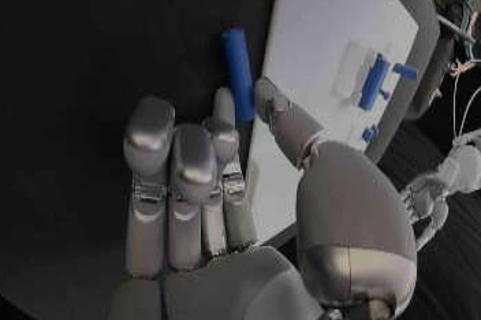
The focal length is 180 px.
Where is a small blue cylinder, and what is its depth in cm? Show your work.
Pixel: (237, 74)
Endpoints: (227, 78), (252, 74)
Size in pixels = sqrt((252 - 227)^2 + (78 - 74)^2) = 25 px
Real size ≈ 1.6 cm
Depth = focal length * real size / size in pixels = 180 * 1.6 / 25 = 11.5 cm
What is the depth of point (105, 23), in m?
0.07
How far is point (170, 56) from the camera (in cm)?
9.9
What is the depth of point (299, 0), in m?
0.12
